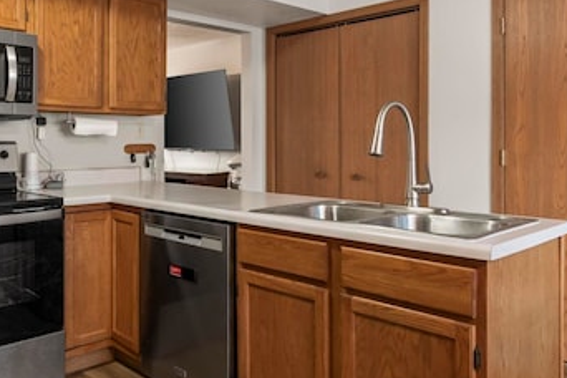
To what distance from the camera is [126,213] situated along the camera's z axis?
105 inches

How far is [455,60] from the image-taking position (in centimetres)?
349

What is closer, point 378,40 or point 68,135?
point 68,135

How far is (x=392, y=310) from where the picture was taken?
1.76m

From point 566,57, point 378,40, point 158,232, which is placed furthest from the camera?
point 378,40

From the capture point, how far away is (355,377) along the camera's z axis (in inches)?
73.9

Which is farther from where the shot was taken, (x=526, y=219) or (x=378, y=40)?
(x=378, y=40)

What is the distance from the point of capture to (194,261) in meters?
2.33

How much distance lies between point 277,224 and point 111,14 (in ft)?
6.00

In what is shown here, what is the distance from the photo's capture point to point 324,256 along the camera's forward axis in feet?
6.28

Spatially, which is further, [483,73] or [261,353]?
[483,73]

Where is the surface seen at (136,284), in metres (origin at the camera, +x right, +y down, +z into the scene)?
(-0.71, 0.46, 2.64)

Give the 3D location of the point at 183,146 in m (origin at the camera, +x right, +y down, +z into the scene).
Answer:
(-1.16, -0.48, 6.23)

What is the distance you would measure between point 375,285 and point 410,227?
50 cm

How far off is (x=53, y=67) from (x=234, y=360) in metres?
1.79

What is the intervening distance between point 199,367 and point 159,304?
1.11ft

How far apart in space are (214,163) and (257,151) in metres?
1.62

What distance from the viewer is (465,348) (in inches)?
63.8

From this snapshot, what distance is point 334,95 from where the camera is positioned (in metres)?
4.11

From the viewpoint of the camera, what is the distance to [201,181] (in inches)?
226

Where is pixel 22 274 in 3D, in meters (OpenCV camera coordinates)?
(-1.17, 0.39, 2.37)

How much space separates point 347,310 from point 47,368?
1.47 m

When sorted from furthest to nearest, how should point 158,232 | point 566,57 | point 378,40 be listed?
point 378,40, point 566,57, point 158,232
